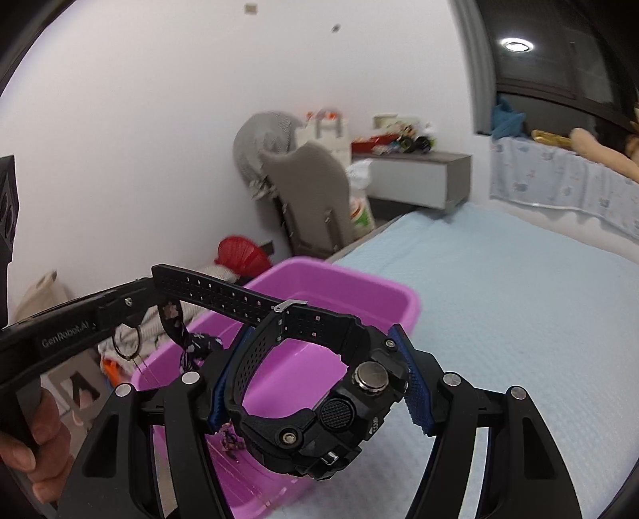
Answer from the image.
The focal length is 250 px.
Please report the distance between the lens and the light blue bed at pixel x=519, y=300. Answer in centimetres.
49.0 centimetres
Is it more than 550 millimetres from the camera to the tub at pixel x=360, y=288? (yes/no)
No
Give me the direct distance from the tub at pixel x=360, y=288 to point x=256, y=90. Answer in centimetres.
140.3 centimetres
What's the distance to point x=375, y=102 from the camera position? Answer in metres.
1.211 metres
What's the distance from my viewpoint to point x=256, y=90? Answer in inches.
44.2 inches
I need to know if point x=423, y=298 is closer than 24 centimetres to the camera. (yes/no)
No
